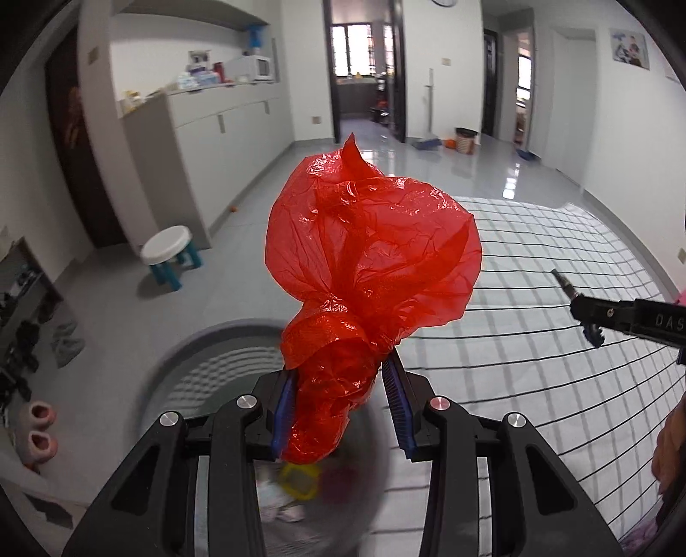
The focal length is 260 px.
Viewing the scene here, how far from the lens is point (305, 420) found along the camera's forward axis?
93 mm

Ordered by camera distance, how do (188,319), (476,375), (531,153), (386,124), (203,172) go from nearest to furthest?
(476,375) → (188,319) → (203,172) → (531,153) → (386,124)

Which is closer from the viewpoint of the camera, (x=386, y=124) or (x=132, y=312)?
(x=132, y=312)

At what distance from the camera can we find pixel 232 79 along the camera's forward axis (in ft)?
4.283

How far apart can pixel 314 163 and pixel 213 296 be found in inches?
40.58

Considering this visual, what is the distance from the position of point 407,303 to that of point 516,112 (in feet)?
16.445

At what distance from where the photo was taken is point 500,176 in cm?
194.2

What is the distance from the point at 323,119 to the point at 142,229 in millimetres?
2307

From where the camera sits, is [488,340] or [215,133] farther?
[215,133]

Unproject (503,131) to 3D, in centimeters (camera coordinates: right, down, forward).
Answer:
(269.6, -261.0, 324.3)

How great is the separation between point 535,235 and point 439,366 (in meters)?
0.377

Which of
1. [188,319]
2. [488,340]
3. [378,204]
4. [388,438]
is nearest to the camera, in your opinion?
[378,204]

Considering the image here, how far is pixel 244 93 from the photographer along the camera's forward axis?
4.464 ft

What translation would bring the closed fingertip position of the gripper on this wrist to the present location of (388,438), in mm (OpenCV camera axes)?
(36, 86, 51)

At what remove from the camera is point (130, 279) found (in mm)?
1130

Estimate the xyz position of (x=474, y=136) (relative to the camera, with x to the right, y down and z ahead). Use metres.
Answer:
(1.407, -1.614, 2.219)

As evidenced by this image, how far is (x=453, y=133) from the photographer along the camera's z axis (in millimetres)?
2456

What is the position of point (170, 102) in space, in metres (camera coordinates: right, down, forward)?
(-0.743, -0.793, 0.730)

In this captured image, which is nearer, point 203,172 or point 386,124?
point 203,172

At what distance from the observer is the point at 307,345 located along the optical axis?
0.096m

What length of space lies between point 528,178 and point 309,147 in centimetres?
237.4

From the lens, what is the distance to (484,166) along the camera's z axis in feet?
6.998

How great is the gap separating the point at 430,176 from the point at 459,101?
136.7 cm

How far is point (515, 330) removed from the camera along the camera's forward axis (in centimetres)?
26.7

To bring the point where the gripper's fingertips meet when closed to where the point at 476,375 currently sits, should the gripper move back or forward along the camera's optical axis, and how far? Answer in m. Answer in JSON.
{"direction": "forward", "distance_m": 0.103}

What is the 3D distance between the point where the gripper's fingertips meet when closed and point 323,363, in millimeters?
38

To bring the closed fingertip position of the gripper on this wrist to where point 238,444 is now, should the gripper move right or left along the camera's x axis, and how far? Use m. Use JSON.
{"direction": "left", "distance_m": 0.028}
